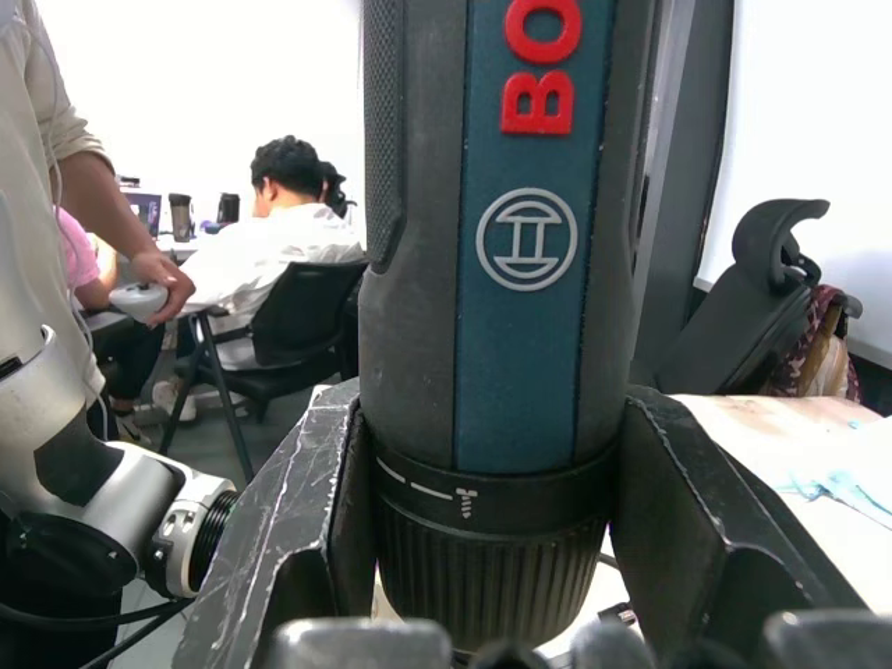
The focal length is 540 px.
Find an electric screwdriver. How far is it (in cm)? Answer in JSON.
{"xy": [506, 105], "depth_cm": 5.8}
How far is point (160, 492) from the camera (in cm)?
31.5
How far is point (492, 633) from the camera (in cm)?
8.1
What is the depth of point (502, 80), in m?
0.059
